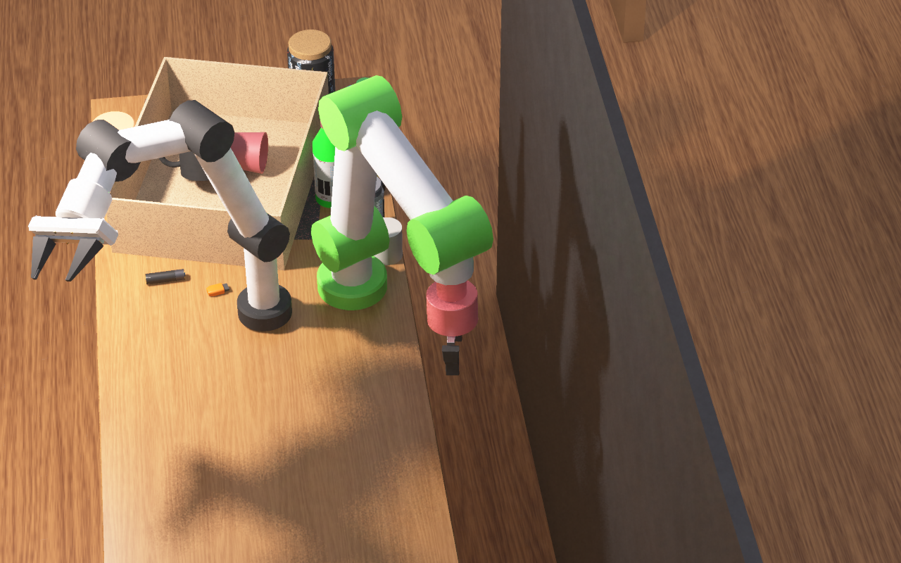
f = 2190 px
the plug at pixel (217, 289) or the spot at (38, 446) farther away: the spot at (38, 446)
the battery at pixel (165, 276) distance from lens: 3.67 m
range to the spot at (286, 302): 3.59 m
range to the spot at (354, 511): 3.30 m
